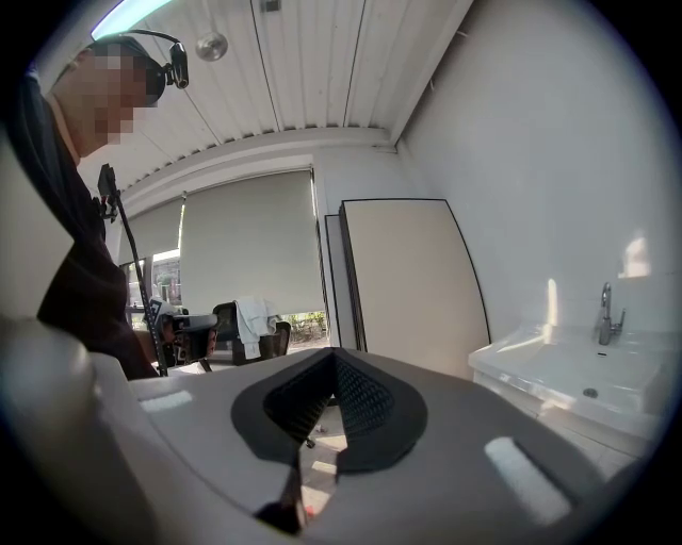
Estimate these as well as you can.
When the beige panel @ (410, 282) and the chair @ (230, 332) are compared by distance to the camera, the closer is the chair.
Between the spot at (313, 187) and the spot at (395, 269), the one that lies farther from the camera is the spot at (313, 187).
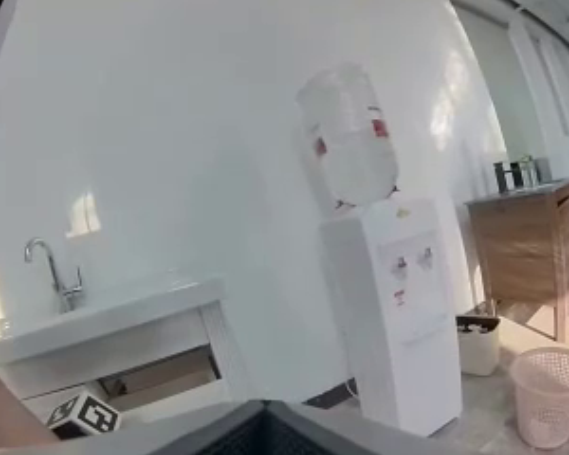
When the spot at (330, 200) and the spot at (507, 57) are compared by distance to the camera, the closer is the spot at (330, 200).
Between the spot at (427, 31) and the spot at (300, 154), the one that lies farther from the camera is the spot at (427, 31).
